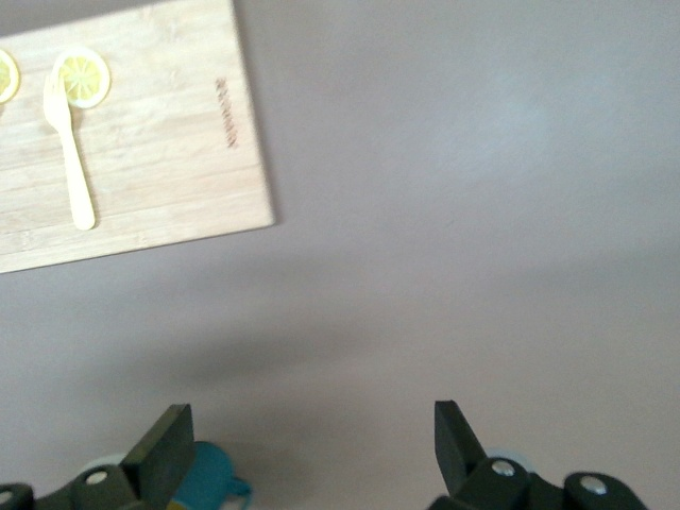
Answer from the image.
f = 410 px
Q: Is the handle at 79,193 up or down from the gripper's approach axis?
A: up
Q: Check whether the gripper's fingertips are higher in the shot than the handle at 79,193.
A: no
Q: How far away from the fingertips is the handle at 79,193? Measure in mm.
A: 392 millimetres
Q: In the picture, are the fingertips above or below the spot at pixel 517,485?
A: above
